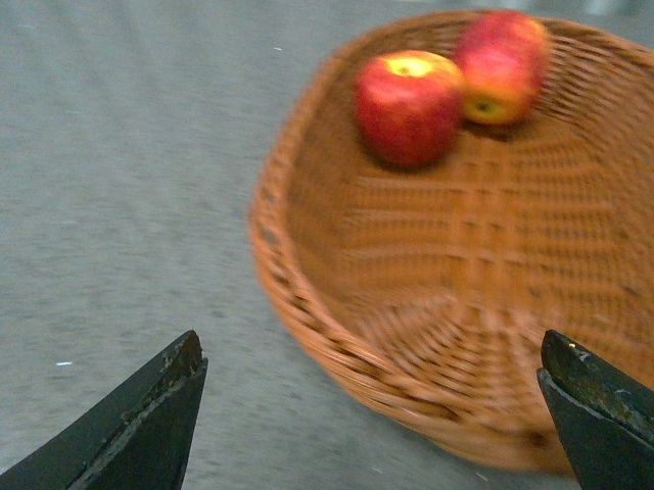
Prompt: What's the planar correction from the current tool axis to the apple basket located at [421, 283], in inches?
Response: Go 1.7 in right and 2.4 in down.

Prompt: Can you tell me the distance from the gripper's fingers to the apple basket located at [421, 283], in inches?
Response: I'd put it at 5.3 in.

